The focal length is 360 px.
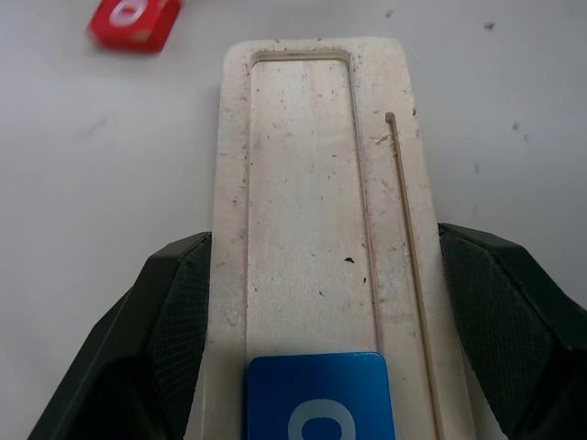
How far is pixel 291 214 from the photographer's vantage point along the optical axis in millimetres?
103

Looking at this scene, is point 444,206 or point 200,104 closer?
point 444,206

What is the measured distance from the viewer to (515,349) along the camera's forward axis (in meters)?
0.07

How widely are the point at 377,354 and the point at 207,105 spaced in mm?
103

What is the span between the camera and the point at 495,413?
0.07 m

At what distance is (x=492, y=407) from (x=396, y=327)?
0.084 feet

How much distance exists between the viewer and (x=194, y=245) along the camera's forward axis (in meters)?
0.09

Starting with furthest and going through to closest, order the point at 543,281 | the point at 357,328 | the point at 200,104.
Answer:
1. the point at 200,104
2. the point at 357,328
3. the point at 543,281

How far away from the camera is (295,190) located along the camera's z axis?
0.11 metres

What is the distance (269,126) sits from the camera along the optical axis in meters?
0.12

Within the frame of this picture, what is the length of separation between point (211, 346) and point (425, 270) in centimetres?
5.8

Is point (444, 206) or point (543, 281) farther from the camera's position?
point (444, 206)

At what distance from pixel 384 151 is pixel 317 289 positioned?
4.7 centimetres

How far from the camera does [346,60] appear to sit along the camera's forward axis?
0.399ft

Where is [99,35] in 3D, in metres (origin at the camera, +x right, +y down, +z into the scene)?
(-0.078, -0.075, 0.145)

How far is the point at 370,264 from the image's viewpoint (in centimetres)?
9.7

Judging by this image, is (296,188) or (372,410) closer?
(372,410)

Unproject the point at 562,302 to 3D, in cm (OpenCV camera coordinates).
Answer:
(4.7, 1.5, 6.2)

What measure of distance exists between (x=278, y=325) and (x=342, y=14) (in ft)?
0.39

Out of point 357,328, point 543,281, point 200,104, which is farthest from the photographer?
point 200,104

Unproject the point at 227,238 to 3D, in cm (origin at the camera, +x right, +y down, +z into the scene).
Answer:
(-1.8, 0.5, 10.1)

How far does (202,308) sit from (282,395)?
0.03 meters

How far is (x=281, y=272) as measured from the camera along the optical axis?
0.318 ft
